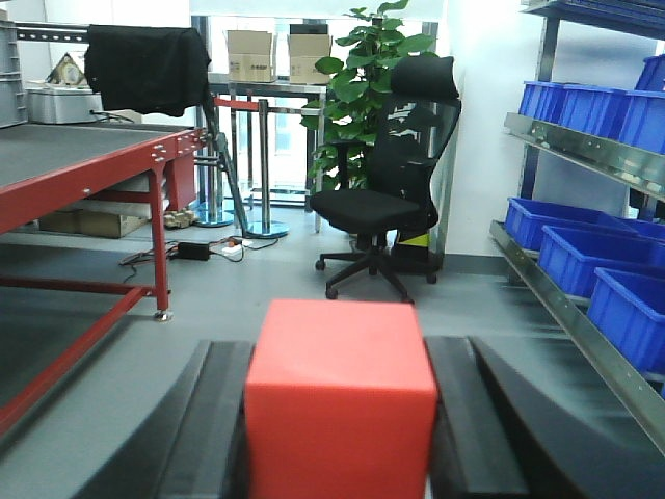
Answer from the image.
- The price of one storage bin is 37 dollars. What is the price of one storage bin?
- 37 dollars
- camera to the surface at [106, 83] distance pls
Measure in feet.
- 7.4ft.
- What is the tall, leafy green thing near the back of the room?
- It is a plant.
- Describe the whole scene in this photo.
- The photo shows a workshop or storage room with a grey floor, a red-framed table on the left and shelves of blue bins on the right. A black office chair and a leafy green plant stand near the back by the windows. In the foreground, a plain orange-red block is held close to the camera between dark gripper fingers.
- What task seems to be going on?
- Holding a block with a gripper
- Estimate depth: the point @ [340, 399]. Measure in feet.
- 0.3ft.
